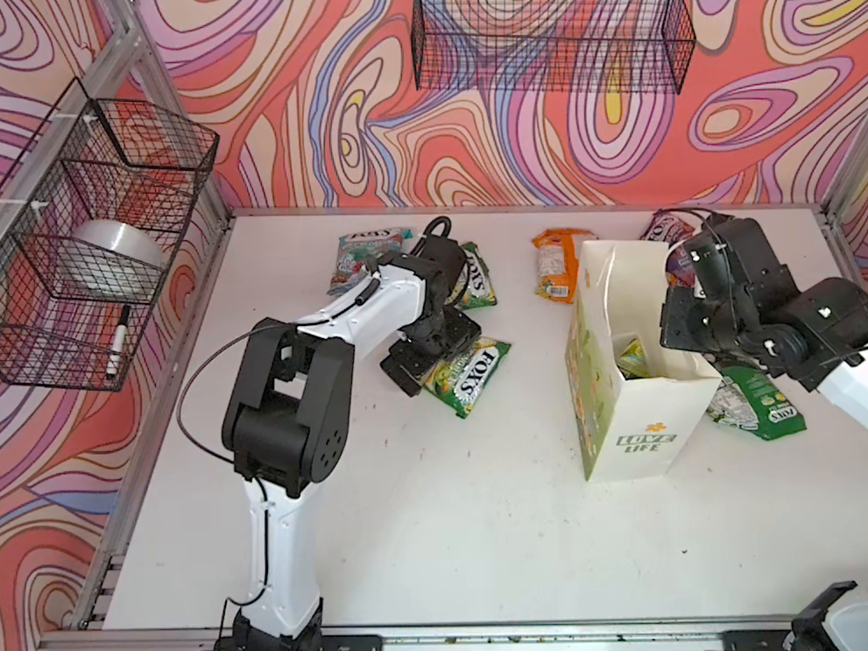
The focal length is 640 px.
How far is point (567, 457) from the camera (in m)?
0.920
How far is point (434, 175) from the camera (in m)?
1.219
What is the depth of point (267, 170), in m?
1.209
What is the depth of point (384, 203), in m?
1.266
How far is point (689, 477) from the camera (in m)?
0.902
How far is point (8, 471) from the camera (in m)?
0.732
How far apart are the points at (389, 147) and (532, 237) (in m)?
0.309
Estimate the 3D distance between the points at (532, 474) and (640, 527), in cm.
16.1
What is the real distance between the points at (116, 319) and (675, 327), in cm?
65.0
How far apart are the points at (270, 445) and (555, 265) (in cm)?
64.5
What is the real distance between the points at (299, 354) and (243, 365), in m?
0.048
